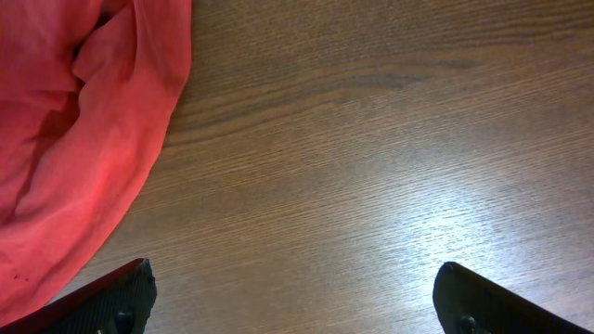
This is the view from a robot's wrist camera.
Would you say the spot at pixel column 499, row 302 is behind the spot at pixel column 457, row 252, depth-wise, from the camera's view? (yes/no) no
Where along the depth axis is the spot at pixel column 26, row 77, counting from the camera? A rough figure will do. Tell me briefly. About 208 mm.
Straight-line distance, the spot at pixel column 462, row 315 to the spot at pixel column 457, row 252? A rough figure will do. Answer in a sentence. My estimate is 196 mm.
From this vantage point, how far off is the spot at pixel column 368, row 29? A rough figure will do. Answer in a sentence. Its depth is about 213 mm.
